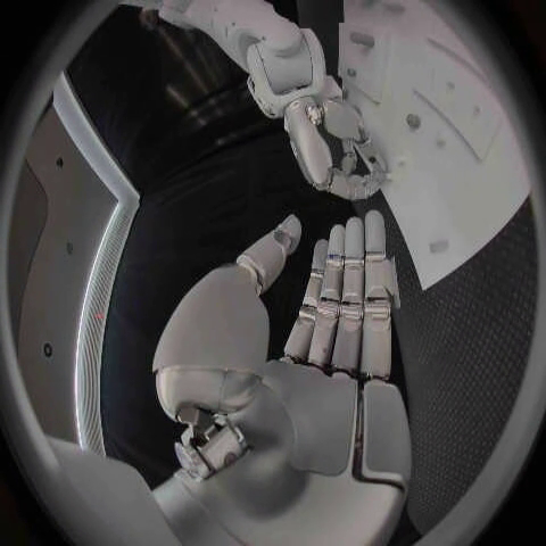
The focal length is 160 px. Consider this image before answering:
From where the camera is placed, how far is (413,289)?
0.208 meters

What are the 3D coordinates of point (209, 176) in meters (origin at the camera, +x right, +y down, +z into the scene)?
(-0.521, -0.614, 1.083)

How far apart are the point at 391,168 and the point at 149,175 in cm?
181.6

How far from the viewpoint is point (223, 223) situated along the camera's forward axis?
856 millimetres

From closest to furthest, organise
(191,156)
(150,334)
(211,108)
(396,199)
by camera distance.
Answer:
(396,199), (150,334), (211,108), (191,156)

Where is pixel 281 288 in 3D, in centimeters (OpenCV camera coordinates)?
(2.5, 4.9, 63.8)

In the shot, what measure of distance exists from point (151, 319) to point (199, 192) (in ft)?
2.549

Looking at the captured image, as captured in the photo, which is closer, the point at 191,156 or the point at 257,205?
the point at 257,205

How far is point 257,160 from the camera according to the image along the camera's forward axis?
1.031 m

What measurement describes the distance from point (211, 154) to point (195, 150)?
149 millimetres

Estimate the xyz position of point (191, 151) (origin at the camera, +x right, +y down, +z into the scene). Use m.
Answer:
(-0.746, -0.867, 1.106)

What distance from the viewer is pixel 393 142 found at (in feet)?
0.525

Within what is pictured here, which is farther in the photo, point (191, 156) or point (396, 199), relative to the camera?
point (191, 156)

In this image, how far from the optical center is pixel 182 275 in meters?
0.778

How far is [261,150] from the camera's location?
1.080 m

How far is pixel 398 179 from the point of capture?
0.177 m

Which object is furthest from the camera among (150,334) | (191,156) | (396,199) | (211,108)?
(191,156)

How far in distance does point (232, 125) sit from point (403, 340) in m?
1.474

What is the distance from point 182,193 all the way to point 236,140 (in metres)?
0.585

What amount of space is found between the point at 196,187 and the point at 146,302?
0.778 meters

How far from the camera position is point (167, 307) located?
723mm

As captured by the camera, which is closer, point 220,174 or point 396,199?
point 396,199

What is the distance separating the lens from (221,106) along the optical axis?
0.880 meters
